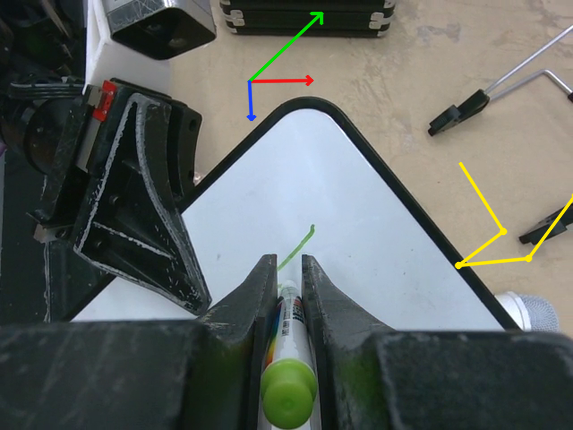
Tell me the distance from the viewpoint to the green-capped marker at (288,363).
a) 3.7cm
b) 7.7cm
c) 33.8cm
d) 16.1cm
b
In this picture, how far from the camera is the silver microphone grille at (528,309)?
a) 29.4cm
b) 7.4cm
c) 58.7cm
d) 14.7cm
a
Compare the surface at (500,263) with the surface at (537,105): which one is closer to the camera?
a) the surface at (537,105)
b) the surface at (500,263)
b
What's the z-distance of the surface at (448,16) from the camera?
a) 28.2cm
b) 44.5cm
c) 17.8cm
b
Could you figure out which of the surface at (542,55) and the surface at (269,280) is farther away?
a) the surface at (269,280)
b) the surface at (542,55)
b
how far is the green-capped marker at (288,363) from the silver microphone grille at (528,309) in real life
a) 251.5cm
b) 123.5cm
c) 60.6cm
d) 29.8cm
d
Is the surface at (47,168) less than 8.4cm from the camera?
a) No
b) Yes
a
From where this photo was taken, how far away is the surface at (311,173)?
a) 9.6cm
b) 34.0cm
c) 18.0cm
c
